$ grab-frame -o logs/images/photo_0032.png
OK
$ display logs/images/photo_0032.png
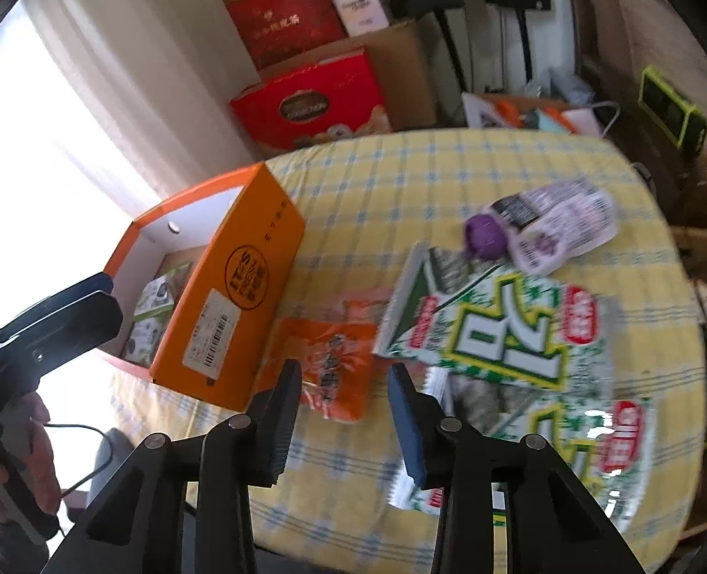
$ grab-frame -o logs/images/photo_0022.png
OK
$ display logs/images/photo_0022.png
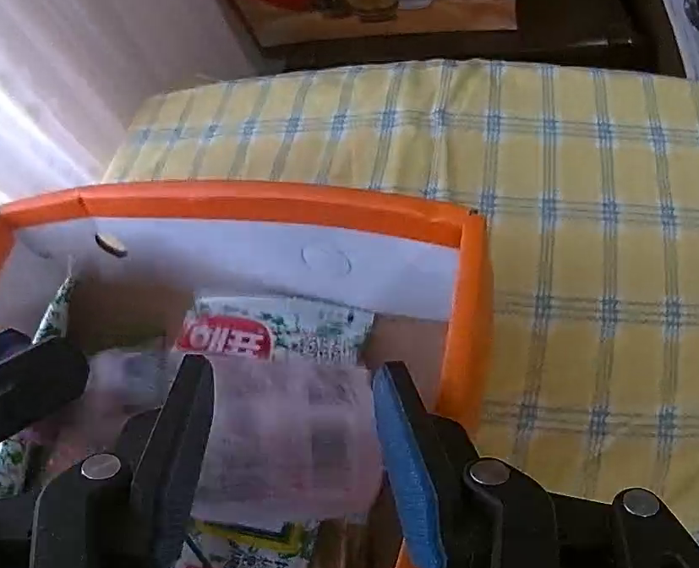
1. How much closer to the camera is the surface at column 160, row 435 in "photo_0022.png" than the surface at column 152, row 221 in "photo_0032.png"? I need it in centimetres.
20.8
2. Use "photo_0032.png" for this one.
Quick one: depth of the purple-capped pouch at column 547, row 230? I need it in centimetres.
15.7
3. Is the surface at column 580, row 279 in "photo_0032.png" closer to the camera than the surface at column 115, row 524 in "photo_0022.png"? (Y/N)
N.
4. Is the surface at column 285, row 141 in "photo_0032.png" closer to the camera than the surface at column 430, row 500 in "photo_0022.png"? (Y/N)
N.
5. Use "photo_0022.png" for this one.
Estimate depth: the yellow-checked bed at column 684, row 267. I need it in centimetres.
19.5
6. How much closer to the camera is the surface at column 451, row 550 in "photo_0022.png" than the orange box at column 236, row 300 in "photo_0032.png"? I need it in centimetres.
10.7
